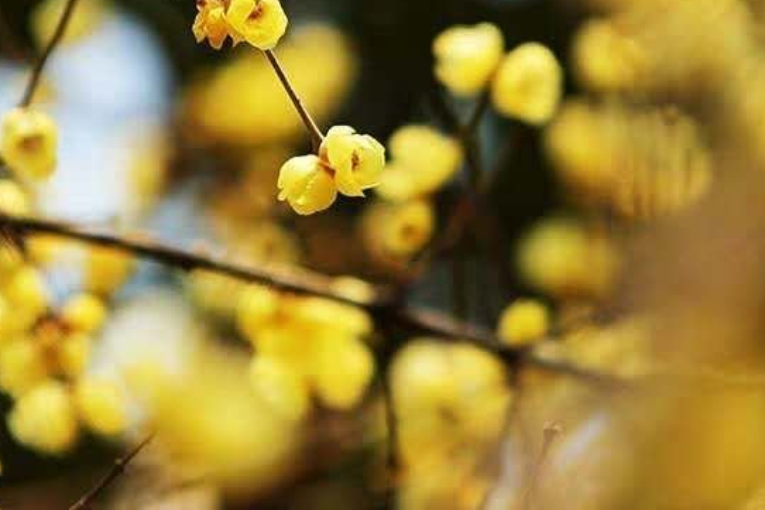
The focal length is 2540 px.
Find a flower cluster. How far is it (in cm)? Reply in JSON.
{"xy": [305, 351], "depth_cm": 78.8}
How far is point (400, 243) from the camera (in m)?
0.77
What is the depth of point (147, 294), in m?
1.04
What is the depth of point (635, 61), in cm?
84.0
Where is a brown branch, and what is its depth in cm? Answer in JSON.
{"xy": [237, 270], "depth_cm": 72.8}
